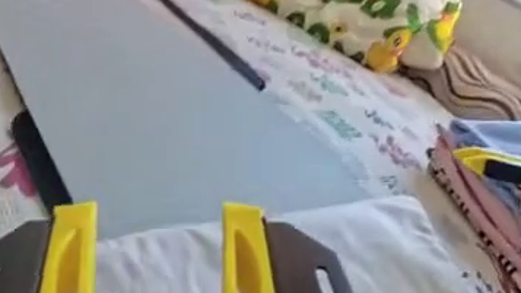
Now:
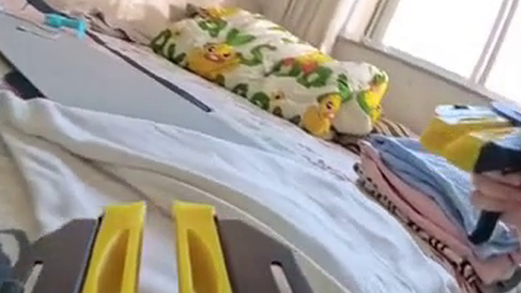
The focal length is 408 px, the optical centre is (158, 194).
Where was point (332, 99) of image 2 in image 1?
[400, 35]
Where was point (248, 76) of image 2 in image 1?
[305, 3]
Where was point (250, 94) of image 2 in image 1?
[307, 24]
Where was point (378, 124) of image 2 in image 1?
[449, 57]
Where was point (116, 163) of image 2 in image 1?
out of view
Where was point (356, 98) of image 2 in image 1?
[426, 30]
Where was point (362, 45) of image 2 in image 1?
out of view
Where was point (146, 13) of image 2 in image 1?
out of view
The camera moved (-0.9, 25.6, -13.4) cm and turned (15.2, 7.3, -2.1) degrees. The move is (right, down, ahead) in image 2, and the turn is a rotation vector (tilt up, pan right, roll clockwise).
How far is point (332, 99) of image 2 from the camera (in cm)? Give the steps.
Match in image 1: (400, 35)
Lens distortion: too large to triangulate
Depth ≈ 190.6 cm
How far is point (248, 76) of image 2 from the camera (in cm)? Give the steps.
Match in image 1: (305, 3)
Lens distortion: too large to triangulate
Depth ≈ 212.7 cm
